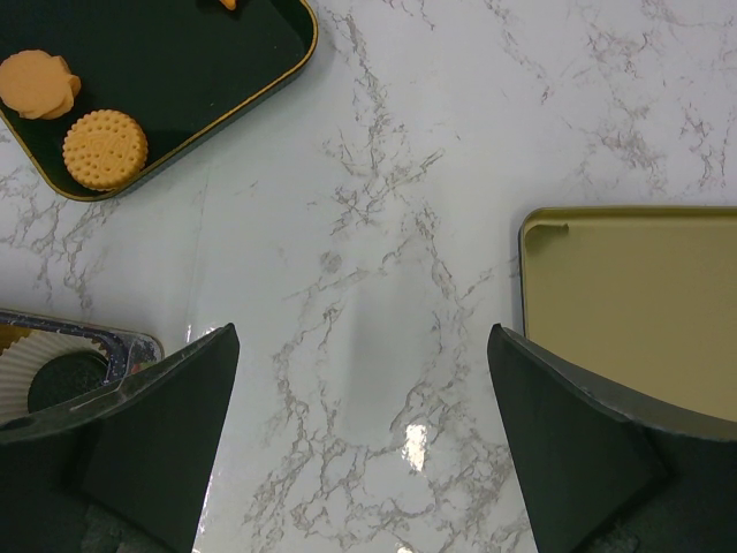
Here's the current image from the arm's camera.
Which direction, right or left, would a robot push the dark tray seen at <182, 66> to get it to the gold tray seen at <630, 287>?
Right
In the picture, does the path from the gold tray seen at <630, 287> to the orange cookie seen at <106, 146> go down or up?
Up
Will the fingertips go beyond the gold tray seen at <630, 287> if the gripper is pushed forward 7.4 in? Write 1 for yes and 0 for no.
1
How far should the dark tray seen at <182, 66> move left/right, up/down and forward/back, in the camera's frame, to reach where the orange cookie seen at <106, 146> is? I need it in inches.
1.4 in to the left, 2.3 in down, 0.9 in back
